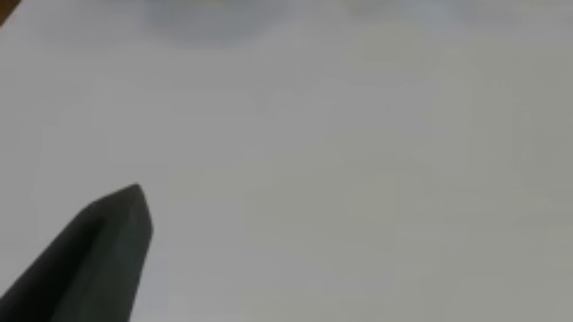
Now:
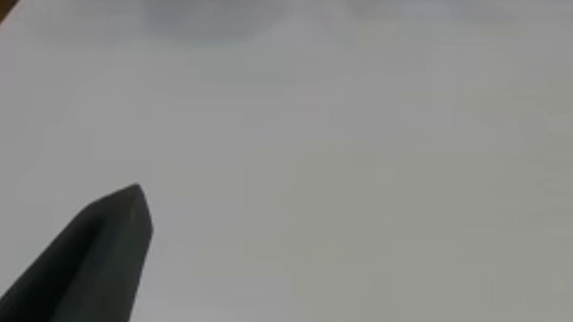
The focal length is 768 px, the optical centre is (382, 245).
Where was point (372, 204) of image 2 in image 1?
[372, 206]
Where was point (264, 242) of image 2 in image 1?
[264, 243]
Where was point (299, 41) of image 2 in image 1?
[299, 43]
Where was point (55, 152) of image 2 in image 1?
[56, 154]
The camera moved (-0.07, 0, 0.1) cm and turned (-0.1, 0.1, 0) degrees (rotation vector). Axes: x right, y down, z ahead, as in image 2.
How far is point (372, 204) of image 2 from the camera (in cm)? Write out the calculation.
Same point in image 1: (372, 206)
Lens distortion: small
Corrected for the turn = (372, 206) rotated by (0.1, -0.1, 0) degrees = (371, 205)
Parallax in x = 371 − 372 = -1 px, too small to triangulate
Estimated depth ≈ 33.9 cm
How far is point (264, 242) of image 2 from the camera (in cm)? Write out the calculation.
Same point in image 1: (264, 243)
Lens distortion: small
Corrected for the turn = (264, 243) rotated by (0.1, -0.1, 0) degrees = (263, 242)
Parallax in x = 263 − 264 = -1 px, too small to triangulate
Estimated depth ≈ 32.2 cm
